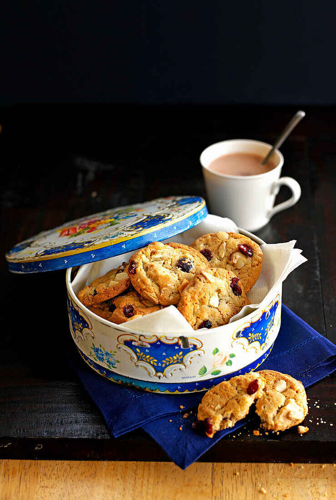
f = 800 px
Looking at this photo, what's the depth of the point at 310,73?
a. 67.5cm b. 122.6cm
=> b.
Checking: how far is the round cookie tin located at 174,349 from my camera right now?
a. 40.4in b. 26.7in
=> b.
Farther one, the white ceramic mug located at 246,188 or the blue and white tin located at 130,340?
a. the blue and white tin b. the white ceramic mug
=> b.
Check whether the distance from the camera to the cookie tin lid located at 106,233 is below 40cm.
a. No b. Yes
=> a.
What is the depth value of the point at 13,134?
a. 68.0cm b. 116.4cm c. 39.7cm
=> b.
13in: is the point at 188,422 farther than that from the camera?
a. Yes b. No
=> a.
